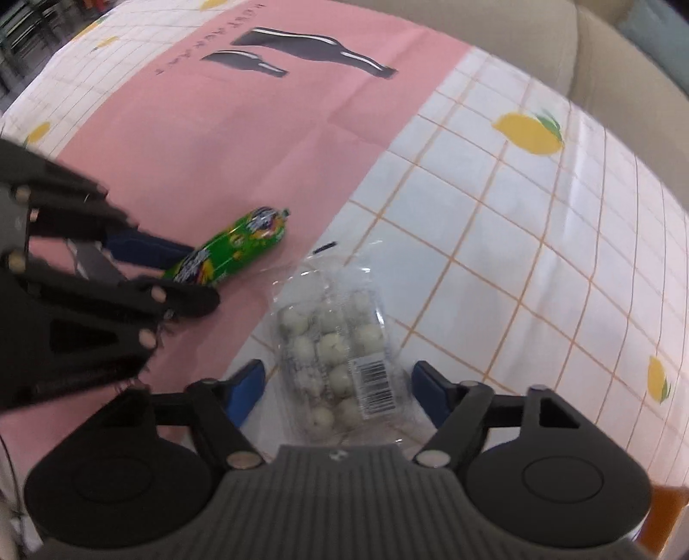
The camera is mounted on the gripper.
[request] Looking at this photo, would you say the spot at column 301, row 191 is nearer to the camera than the spot at column 119, row 80?
[reply] Yep.
[request] how far is the spot at column 244, row 123 from the spot at column 119, row 80 in real life
Report lengths in inches. Just the number.
[reply] 8.6
[request] Tell me how far it is between the spot at column 574, row 353 and the spot at column 522, row 348. Report lengths in inches. Just the number.
[reply] 1.7
[request] Which has more distance from the camera: the spot at column 574, row 353 or the spot at column 244, row 123?
[reply] spot at column 244, row 123
[request] Find the depth of the spot at column 419, row 248. Report lengths in inches. Just the number.
[reply] 7.3
[request] how far away is the spot at column 267, row 376 from the camera in this shot
Report lengths in inches. Just the number.
[reply] 6.5
[request] Under 3in from the camera, the spot at column 522, row 348?
[reply] Nope.
